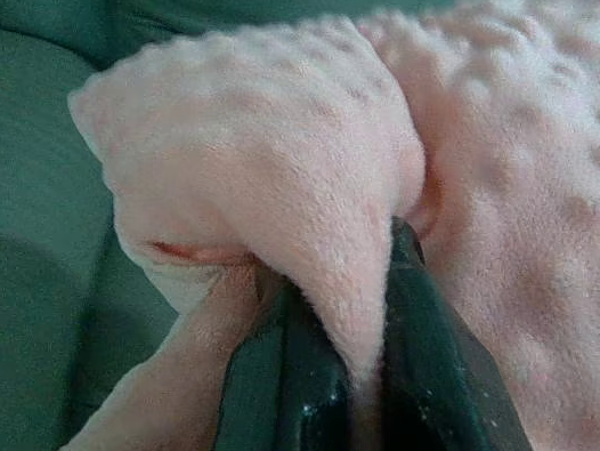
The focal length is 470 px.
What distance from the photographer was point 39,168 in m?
0.397

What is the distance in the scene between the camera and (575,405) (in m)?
0.074

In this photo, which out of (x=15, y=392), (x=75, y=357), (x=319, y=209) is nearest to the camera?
(x=319, y=209)

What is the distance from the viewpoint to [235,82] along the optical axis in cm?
10.0

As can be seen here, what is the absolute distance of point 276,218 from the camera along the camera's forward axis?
0.068m

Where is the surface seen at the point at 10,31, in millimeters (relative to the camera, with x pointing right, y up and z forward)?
(-321, 216, 514)

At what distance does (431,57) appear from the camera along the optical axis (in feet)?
0.414

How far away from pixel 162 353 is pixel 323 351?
0.040m

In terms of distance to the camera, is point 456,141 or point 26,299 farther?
point 26,299

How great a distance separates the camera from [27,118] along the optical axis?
423 mm

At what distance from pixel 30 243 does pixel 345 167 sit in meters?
0.355

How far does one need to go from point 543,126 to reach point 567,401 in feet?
0.193

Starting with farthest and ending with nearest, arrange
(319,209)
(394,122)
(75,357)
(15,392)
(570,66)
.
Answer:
(75,357), (15,392), (570,66), (394,122), (319,209)

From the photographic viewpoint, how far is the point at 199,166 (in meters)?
0.077

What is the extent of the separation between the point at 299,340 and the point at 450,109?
0.073 meters

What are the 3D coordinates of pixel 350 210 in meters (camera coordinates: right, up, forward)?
(0.007, 0.002, 0.068)

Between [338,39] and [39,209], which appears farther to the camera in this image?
[39,209]

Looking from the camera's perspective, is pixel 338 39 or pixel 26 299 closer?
pixel 338 39

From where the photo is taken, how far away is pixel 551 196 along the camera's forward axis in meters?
0.090

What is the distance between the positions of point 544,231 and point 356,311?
0.047 metres

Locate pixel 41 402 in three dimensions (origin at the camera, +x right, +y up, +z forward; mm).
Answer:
(-175, -120, 319)

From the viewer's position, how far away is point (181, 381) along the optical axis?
0.081 meters

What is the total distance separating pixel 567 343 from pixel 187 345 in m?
0.067
